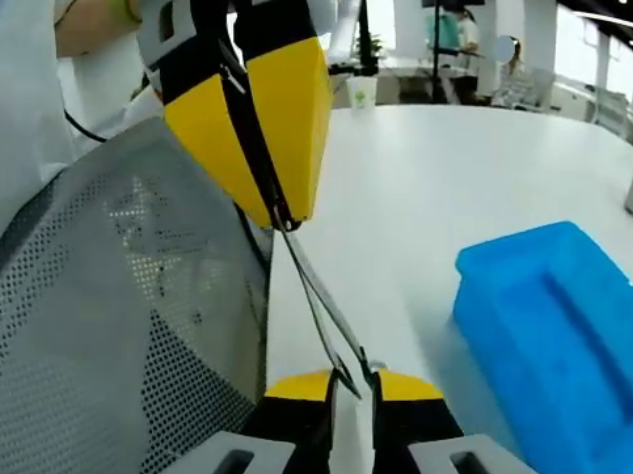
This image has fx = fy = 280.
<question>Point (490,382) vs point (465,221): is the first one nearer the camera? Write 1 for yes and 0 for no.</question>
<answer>1</answer>
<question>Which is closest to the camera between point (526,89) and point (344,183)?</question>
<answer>point (344,183)</answer>
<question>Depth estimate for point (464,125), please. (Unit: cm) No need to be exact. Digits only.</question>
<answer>48</answer>
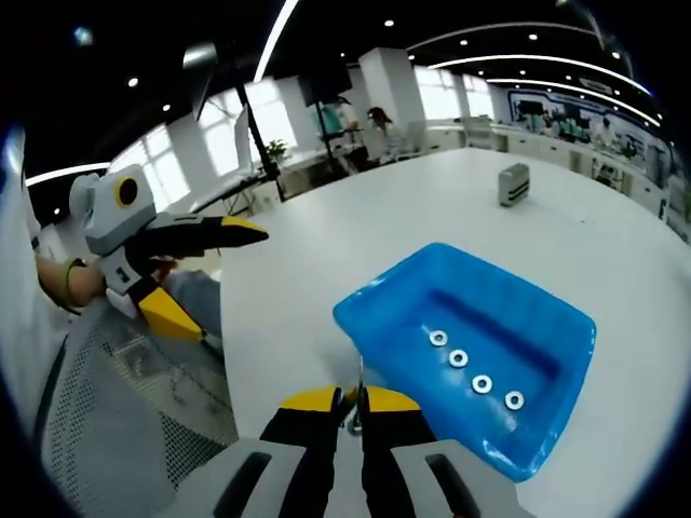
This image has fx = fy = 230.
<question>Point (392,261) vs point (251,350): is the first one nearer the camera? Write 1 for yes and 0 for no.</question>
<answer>0</answer>
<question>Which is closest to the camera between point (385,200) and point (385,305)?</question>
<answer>point (385,305)</answer>
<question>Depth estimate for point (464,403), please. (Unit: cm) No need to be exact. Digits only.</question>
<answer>13</answer>
